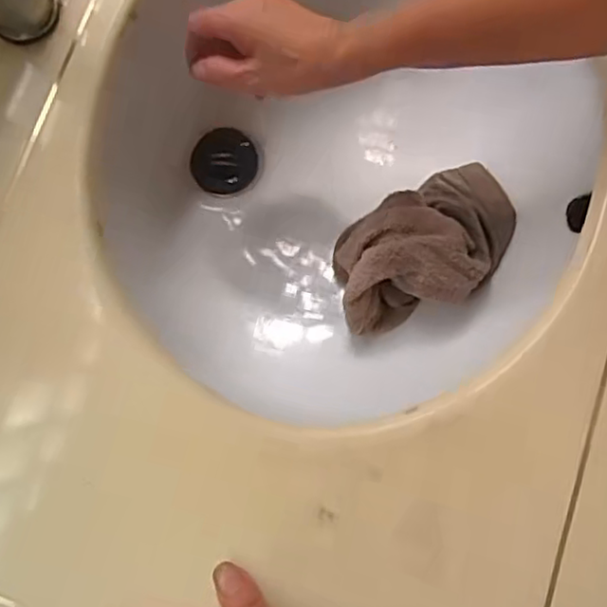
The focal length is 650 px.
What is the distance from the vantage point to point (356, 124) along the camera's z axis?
0.586 metres

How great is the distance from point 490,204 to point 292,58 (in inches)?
7.88

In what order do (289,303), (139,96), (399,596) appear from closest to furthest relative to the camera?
(399,596)
(289,303)
(139,96)

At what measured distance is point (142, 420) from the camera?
385mm

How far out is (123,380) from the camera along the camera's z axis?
38.6 centimetres

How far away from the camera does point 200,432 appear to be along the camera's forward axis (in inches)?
15.16

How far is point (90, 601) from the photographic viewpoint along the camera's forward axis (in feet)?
1.216

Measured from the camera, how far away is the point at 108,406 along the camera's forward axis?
385 millimetres

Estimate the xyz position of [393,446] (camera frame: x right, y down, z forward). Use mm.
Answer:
(51, 80, 381)

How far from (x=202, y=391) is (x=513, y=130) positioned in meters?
0.371

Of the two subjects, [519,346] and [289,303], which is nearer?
[519,346]

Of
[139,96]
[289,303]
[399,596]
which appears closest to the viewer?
[399,596]

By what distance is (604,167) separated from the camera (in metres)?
0.428

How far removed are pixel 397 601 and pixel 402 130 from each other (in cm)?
38.6

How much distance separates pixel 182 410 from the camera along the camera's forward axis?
0.385m

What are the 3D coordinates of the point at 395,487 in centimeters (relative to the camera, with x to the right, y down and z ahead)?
(5.1, 10.2, 37.6)

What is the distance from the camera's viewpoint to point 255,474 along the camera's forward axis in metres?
0.381

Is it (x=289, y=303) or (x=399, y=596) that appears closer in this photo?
(x=399, y=596)

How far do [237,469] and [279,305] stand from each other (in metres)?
0.187

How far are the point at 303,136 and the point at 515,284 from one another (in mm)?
232

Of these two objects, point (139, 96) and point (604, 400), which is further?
point (139, 96)

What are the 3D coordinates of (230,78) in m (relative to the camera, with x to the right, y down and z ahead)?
(-0.049, -0.152, 0.426)

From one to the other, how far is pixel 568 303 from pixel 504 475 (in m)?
0.108
